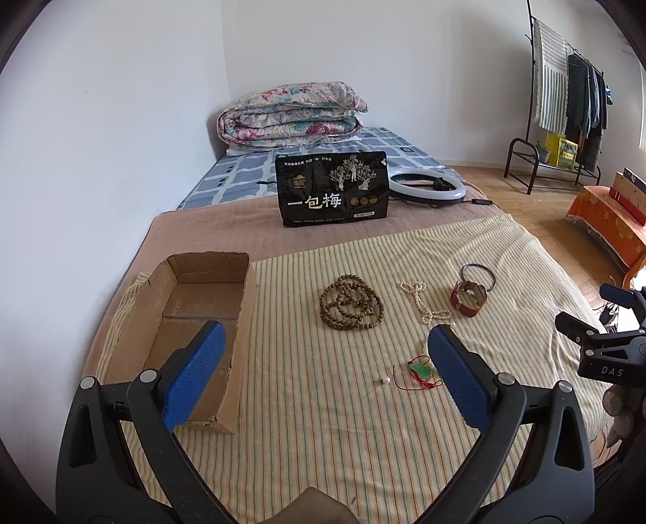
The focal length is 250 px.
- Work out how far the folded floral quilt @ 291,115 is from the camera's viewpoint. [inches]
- 42.2 inches.
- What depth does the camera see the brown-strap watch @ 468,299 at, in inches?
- 13.7 inches.
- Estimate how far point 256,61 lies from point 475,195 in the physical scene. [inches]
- 59.3 inches.
